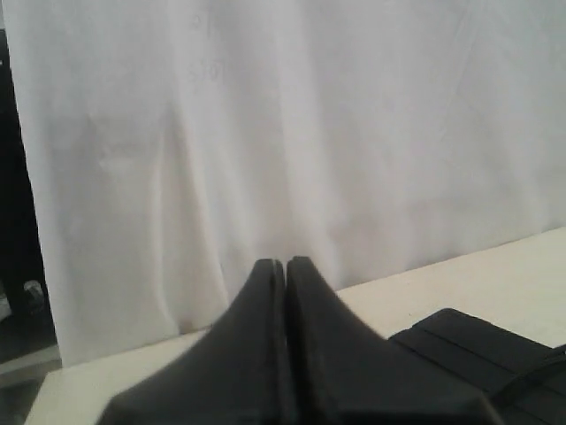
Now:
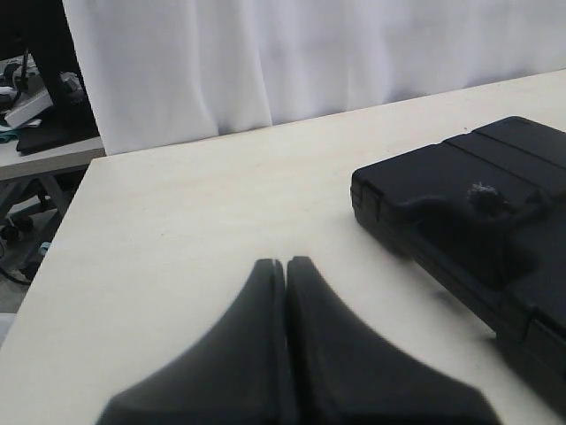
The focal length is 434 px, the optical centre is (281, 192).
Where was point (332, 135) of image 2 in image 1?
hidden
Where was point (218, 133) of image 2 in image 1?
[179, 332]
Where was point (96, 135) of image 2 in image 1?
[54, 343]
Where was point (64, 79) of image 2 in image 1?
[26, 287]
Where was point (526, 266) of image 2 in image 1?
out of view
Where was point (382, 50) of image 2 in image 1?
[327, 244]
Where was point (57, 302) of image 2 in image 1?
out of view
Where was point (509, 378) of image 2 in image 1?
out of view
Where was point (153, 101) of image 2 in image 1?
[115, 308]
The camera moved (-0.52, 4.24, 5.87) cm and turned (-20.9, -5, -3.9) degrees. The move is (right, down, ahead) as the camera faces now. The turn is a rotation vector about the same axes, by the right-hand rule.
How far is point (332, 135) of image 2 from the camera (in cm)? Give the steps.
Match in image 1: hidden, so can't triangulate
Depth ≈ 63.1 cm
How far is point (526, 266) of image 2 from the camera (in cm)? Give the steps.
Match in image 1: out of view, so can't triangulate
Depth ≈ 28.4 cm
